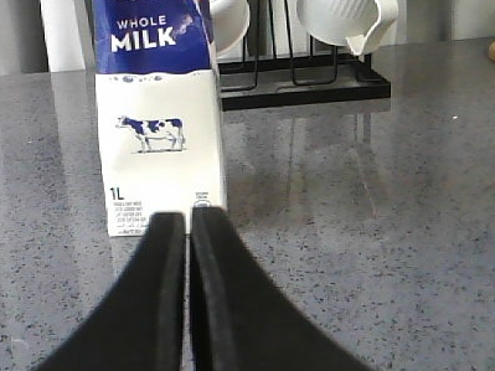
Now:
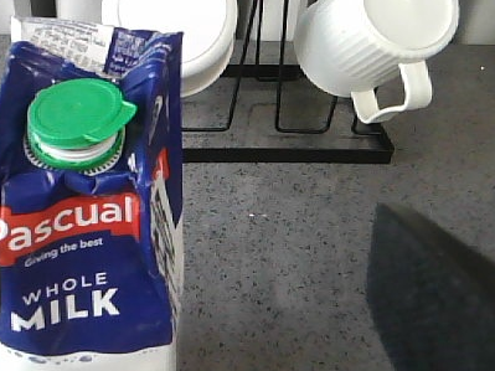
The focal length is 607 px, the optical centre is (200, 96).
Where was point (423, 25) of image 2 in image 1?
out of view
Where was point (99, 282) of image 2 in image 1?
[161, 22]
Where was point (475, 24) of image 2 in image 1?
[458, 22]
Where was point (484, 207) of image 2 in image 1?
[470, 109]
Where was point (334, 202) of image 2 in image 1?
[345, 117]
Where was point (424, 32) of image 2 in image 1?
out of view
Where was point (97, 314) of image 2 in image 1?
[162, 45]
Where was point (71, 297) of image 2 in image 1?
[145, 31]
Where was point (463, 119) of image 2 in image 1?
[451, 73]
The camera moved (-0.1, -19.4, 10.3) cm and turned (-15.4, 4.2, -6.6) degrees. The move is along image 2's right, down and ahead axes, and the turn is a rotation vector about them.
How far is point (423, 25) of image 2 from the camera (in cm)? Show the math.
In image 1: out of view, so can't triangulate
Depth ≈ 38.6 cm
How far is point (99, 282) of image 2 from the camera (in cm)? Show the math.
In image 1: (161, 22)
Lens distortion: small
Corrected for the turn = (161, 22) rotated by (15.4, -4.2, 6.6) degrees = (131, -162)
Parallax in y = -162 - 282 = -444 px
Pixels from centre = -162 - 96 = -258 px
Depth = (focal length · move down - pixels from centre · move ahead) / parallax = (607 · (-19.4) - (-258) · 10.3) / (-444) = (-11775.8 - (-2657.4)) / (-444) = -9118.4 / (-444) = 20.5 cm
